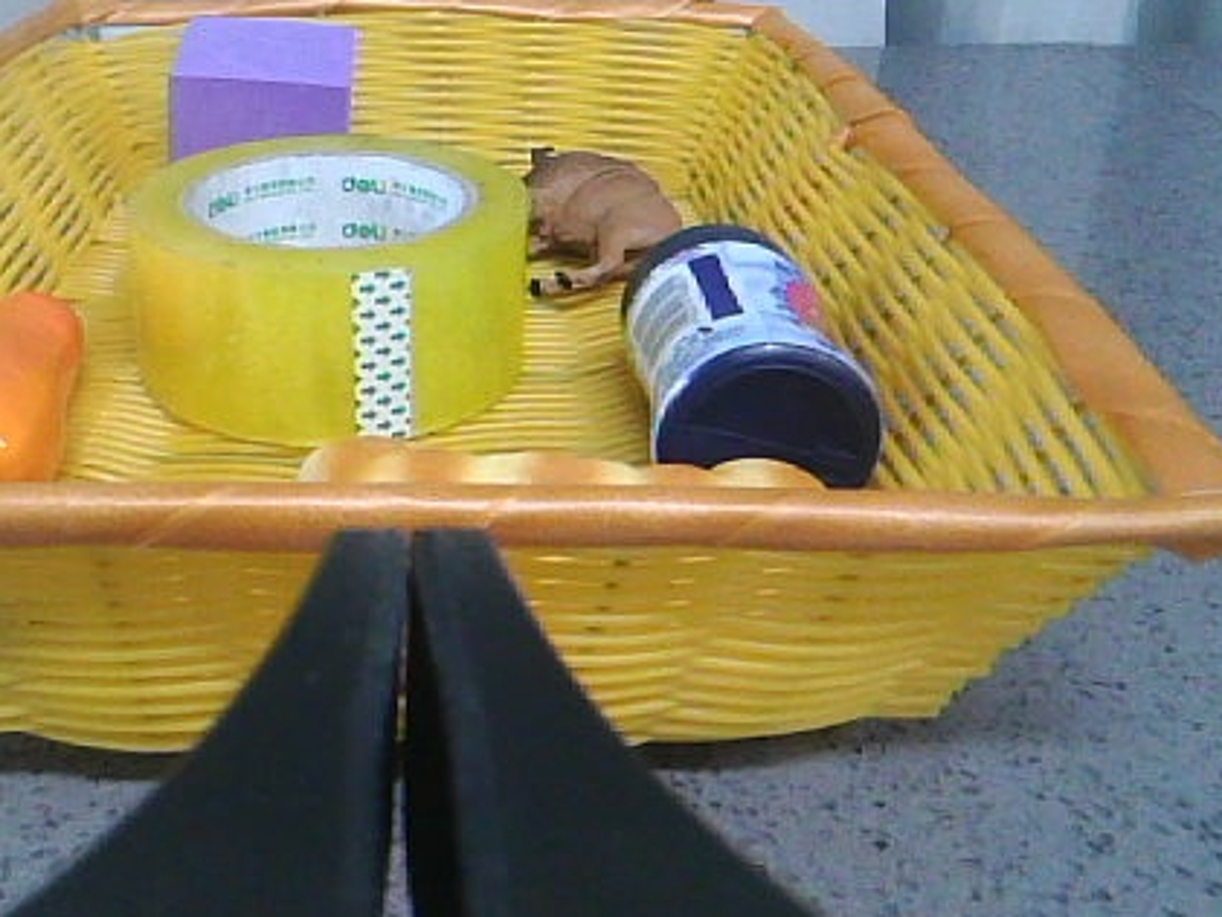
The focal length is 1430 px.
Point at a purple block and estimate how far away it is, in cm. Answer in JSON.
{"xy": [251, 79], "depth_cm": 46.7}
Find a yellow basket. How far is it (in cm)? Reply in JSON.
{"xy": [97, 607], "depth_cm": 23.0}
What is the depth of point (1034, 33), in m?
0.746
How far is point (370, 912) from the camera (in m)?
0.064
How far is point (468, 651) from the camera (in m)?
0.091
